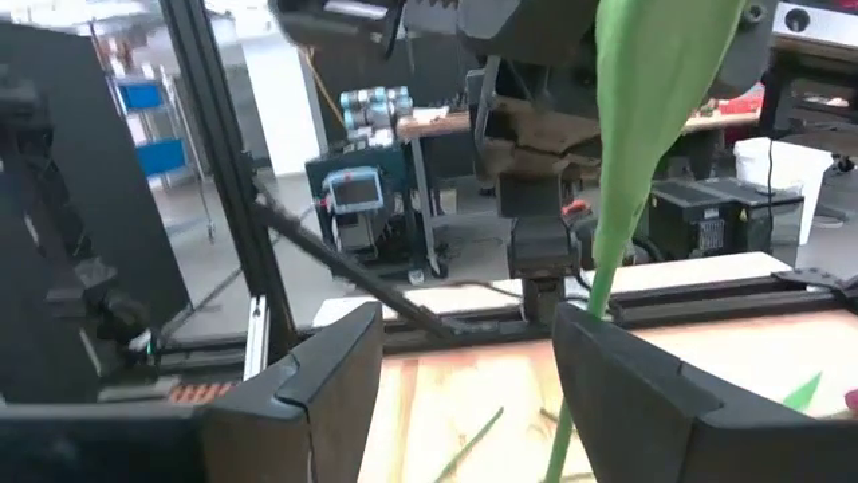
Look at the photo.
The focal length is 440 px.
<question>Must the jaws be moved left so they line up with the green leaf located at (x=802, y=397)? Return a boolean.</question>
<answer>false</answer>
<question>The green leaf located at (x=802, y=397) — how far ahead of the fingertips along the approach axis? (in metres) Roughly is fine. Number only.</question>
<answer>0.22</answer>
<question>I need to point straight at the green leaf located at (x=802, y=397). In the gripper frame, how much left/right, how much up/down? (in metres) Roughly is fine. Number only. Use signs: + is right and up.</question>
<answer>[0.32, -0.21]</answer>
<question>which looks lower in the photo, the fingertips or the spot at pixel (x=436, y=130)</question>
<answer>the fingertips</answer>
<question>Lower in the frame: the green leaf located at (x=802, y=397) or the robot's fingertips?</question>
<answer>the green leaf located at (x=802, y=397)</answer>
